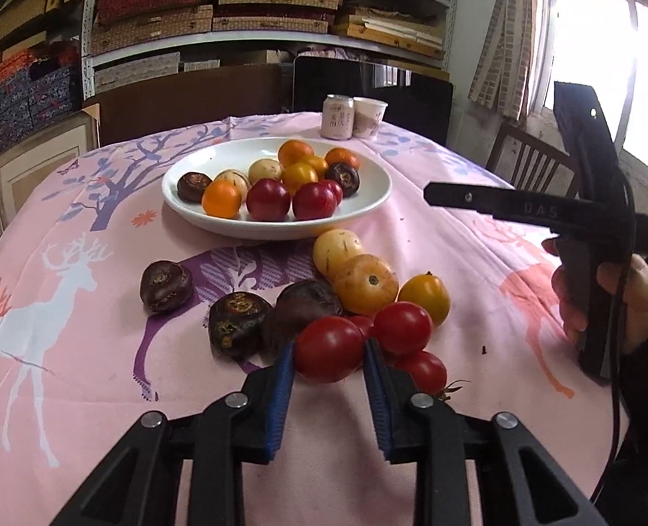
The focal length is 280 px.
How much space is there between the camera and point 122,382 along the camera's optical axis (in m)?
0.129

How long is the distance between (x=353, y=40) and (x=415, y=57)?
0.409 meters

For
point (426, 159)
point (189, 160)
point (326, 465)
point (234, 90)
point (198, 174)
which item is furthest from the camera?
point (234, 90)

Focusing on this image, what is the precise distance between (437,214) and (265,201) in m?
0.206

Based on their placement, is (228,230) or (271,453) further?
(228,230)

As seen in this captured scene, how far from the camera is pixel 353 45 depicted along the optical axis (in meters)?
1.118

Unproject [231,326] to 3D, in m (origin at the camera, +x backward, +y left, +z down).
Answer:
(-0.152, 0.052, 0.036)

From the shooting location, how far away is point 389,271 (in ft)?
0.623

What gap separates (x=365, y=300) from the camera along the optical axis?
0.180 meters

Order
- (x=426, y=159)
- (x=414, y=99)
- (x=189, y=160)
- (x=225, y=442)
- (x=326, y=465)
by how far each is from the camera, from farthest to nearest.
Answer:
(x=414, y=99) > (x=426, y=159) > (x=189, y=160) > (x=326, y=465) > (x=225, y=442)

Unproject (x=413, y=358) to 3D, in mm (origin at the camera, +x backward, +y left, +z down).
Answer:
(-141, -48, 51)

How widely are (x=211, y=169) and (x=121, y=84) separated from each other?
106.4 centimetres

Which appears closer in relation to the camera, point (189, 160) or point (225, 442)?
point (225, 442)

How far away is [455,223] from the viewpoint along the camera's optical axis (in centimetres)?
30.8

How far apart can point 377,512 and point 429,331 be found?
0.324 feet

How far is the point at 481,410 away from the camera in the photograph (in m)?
0.135

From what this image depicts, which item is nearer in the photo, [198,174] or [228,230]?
[228,230]

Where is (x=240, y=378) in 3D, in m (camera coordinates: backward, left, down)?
(-0.149, 0.048, 0.066)

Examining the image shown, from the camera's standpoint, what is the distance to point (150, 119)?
91.2 centimetres

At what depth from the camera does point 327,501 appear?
98 millimetres

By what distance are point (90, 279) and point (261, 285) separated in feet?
0.532

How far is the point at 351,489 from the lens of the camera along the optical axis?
0.104m

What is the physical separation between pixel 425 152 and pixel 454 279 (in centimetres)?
36.3
